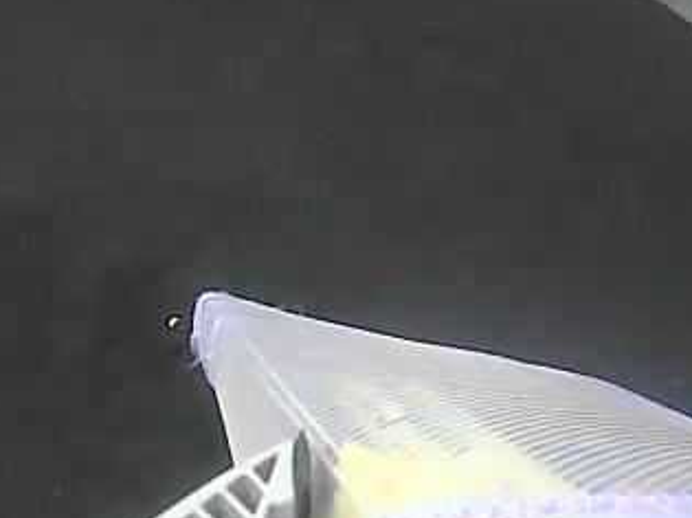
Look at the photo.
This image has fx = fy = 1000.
Taking 20 centimetres as the threshold, is the spot at pixel (242, 31) beyond it from the camera? Answer: Yes
Taking 8 centimetres as the threshold, is the spot at pixel (306, 512) beyond it from the camera? Answer: Yes
Taking 24 centimetres as the threshold, is the spot at pixel (682, 325) beyond it from the camera? Answer: Yes
